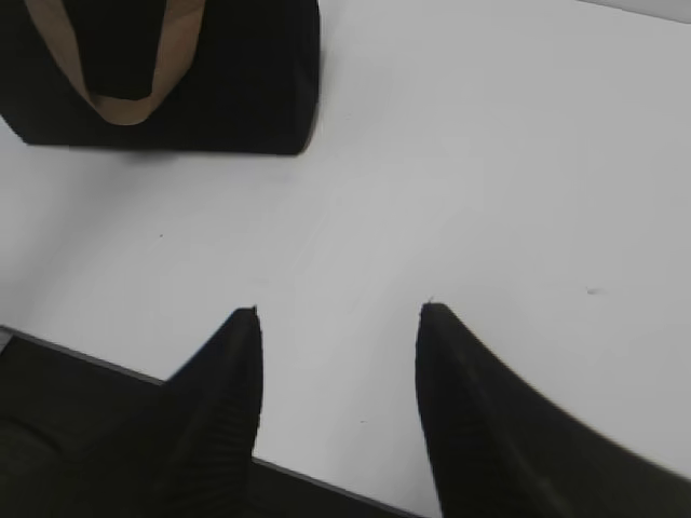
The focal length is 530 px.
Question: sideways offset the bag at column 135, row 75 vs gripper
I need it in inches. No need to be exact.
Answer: Roughly 6 in to the left.

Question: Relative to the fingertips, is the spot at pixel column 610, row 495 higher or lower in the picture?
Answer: The spot at pixel column 610, row 495 is lower in the picture.

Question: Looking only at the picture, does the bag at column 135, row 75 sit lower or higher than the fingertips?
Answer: The bag at column 135, row 75 is higher in the picture.

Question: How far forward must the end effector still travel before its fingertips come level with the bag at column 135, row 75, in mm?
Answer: It's 318 mm.

